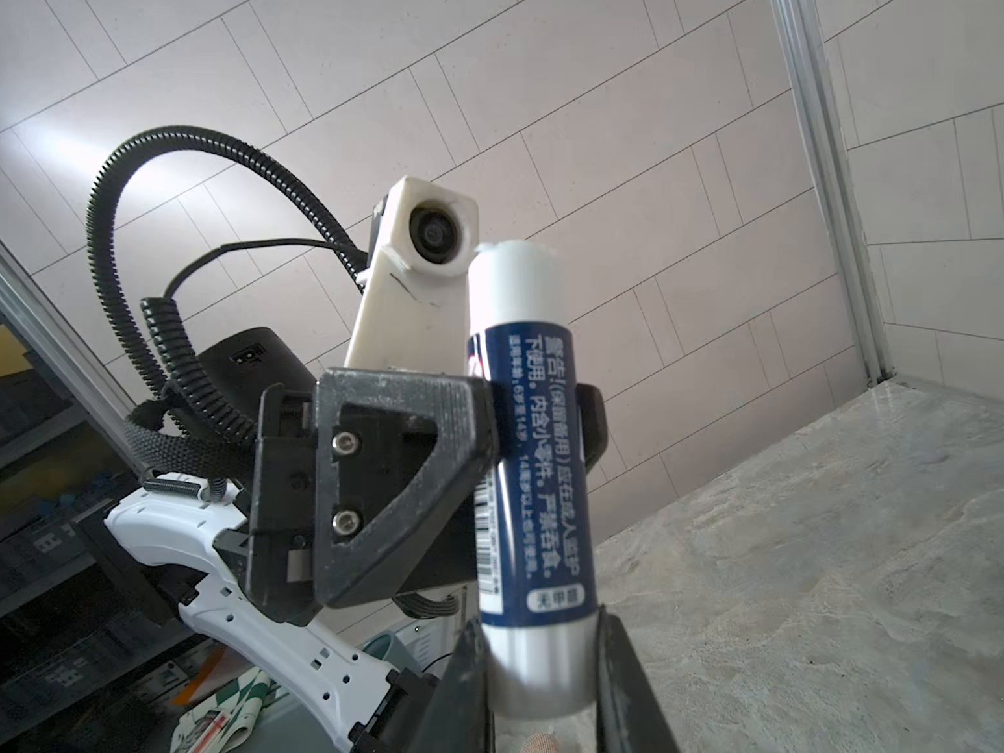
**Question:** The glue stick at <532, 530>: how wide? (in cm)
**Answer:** 2

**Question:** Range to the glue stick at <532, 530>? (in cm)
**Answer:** 9

